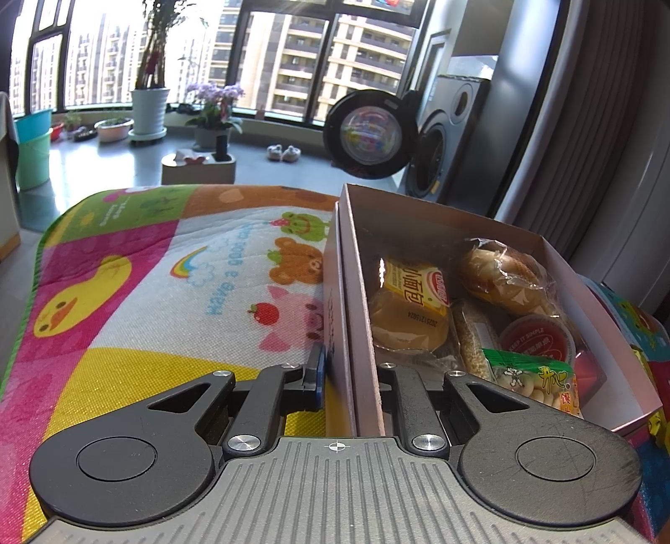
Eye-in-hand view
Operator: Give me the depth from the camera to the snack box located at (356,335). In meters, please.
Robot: Depth: 0.11 m.
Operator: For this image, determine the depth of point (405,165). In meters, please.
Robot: That's 1.64 m.
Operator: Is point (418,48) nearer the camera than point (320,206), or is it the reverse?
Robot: It's point (320,206).
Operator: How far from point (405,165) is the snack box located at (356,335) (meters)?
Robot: About 1.69 m apart.
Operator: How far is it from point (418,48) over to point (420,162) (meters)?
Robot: 1.18 m or so.
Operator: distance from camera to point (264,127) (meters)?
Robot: Roughly 2.22 m from the viewpoint.
